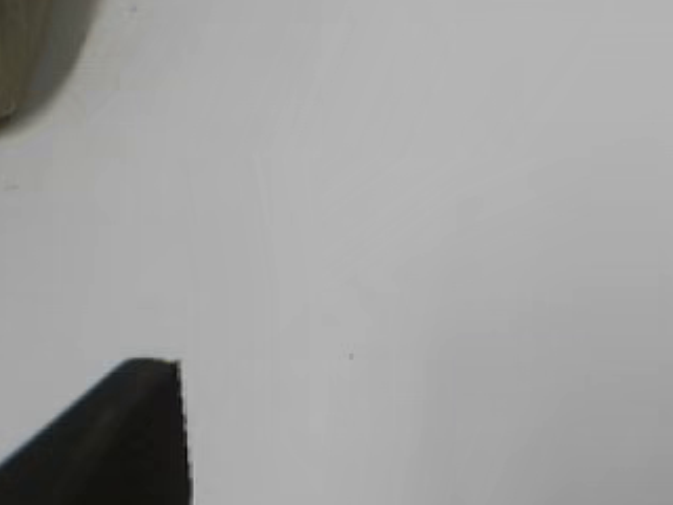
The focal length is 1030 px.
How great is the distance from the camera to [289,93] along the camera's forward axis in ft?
1.432

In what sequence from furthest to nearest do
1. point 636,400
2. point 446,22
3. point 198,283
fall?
1. point 446,22
2. point 198,283
3. point 636,400

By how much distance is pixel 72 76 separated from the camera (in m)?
0.458

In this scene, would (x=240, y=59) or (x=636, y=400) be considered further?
(x=240, y=59)

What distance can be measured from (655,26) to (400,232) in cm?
14.8

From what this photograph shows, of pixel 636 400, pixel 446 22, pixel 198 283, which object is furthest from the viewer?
pixel 446 22

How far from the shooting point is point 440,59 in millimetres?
435

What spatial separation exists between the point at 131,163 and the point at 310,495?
16.1cm

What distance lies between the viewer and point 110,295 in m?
0.397

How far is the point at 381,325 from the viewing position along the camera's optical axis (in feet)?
1.223

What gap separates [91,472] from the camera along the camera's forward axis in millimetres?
96

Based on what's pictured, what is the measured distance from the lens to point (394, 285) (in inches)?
14.99

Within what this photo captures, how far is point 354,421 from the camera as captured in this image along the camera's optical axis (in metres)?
0.356

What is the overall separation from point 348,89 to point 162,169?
8.2cm

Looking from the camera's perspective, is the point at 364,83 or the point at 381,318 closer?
the point at 381,318

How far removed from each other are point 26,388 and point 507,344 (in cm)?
17.0

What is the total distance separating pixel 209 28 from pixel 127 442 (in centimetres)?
37.9

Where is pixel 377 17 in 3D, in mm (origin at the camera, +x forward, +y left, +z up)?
(452, -18, 103)

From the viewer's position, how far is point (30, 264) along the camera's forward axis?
1.346 feet

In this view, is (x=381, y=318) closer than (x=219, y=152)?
Yes

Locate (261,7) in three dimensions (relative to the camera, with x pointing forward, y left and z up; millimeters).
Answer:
(465, 33, 109)

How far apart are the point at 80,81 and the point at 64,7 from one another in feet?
0.152

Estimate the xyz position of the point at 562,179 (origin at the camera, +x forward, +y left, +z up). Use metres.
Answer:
(0.394, -0.088, 0.028)
